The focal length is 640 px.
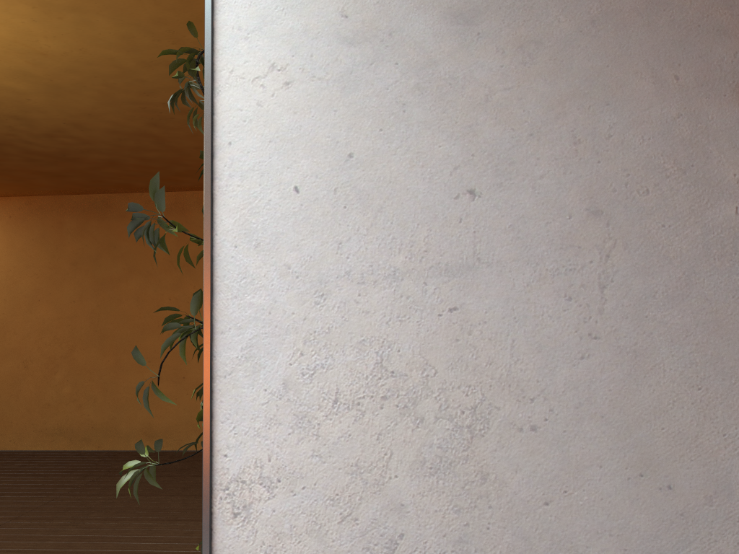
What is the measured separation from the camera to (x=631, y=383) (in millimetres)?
1491

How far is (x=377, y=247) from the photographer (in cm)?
156

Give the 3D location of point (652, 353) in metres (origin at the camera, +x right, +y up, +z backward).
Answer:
(0.66, -0.18, -1.49)

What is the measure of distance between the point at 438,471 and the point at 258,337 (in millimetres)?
538

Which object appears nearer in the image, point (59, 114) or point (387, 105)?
point (387, 105)

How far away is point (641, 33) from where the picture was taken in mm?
1547

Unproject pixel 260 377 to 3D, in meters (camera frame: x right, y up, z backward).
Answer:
(-0.27, -0.25, -1.56)

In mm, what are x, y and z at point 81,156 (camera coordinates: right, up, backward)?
(-2669, 1119, -5925)

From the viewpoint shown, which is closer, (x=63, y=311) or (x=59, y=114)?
(x=59, y=114)

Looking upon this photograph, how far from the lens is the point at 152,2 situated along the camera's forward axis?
10.3 ft

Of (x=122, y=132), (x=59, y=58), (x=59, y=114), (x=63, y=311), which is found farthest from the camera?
(x=63, y=311)

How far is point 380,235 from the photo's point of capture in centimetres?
156

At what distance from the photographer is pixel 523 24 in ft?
5.15

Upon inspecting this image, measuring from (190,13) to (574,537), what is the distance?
297cm

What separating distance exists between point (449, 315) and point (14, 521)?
4.51 metres

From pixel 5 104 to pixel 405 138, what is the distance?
4.09 m

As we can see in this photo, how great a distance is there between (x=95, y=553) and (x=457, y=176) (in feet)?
12.0

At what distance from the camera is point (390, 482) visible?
59.7 inches

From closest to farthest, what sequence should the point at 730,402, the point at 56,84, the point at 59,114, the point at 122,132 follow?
1. the point at 730,402
2. the point at 56,84
3. the point at 59,114
4. the point at 122,132

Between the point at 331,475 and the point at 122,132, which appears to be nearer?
the point at 331,475

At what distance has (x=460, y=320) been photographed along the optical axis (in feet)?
5.03

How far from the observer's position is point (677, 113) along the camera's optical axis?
1527 mm

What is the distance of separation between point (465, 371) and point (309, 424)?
15.6 inches
